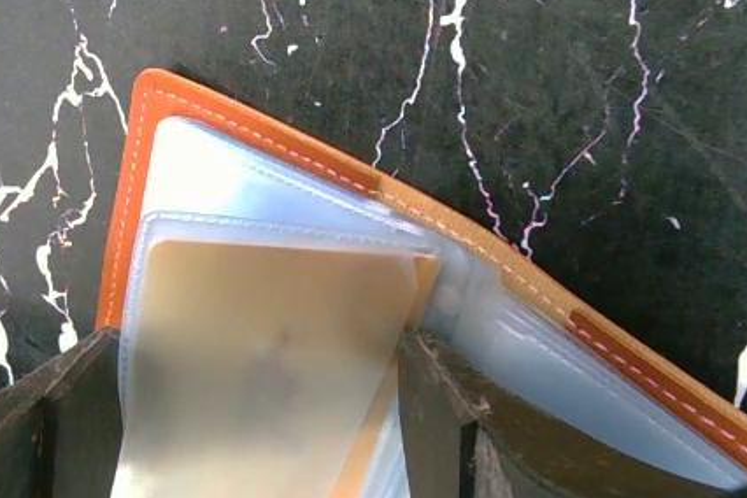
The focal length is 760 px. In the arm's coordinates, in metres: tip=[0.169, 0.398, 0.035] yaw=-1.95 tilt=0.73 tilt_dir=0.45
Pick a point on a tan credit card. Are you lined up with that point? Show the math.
Tan credit card: at (274, 441)
Going straight down, the gripper lands at: (259, 345)
Gap right in the picture ~ 0.005 m
Gap up in the picture ~ -0.018 m
Picture right, in the arm's axes = (cos(yaw), sin(yaw)) = (cos(-1.95), sin(-1.95)) = (-0.370, -0.929)
Picture up, in the arm's axes = (-sin(yaw), cos(yaw)) = (0.929, -0.370)
Move = gap right * picture right + gap up * picture up = 0.005 * (-0.370, -0.929) + (-0.018) * (0.929, -0.370) = (-0.019, 0.002) m
Goal = tip + move = (0.169, 0.398) + (-0.019, 0.002) = (0.150, 0.400) m
Distance to move = sqrt((-0.019)**2 + 0.002**2) = 0.019 m
Lined up (within 0.02 m)? 0.019 < 0.02, so yes
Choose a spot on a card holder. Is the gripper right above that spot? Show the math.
Card holder: at (537, 302)
Going straight down, the gripper lands at: (259, 345)
Gap right in the picture ~ 0.048 m
Gap up in the picture ~ 0.016 m
Picture right, in the arm's axes = (cos(yaw), sin(yaw)) = (cos(-1.95), sin(-1.95)) = (-0.370, -0.929)
Picture up, in the arm's axes = (-sin(yaw), cos(yaw)) = (0.929, -0.370)
Move = gap right * picture right + gap up * picture up = 0.048 * (-0.370, -0.929) + 0.016 * (0.929, -0.370) = (-0.003, -0.051) m
Goal = tip + move = (0.169, 0.398) + (-0.003, -0.051) = (0.166, 0.347) m
Distance to move = sqrt((-0.003)**2 + (-0.051)**2) = 0.051 m
Lined up (within 0.02 m)? 0.051 >= 0.02, so no
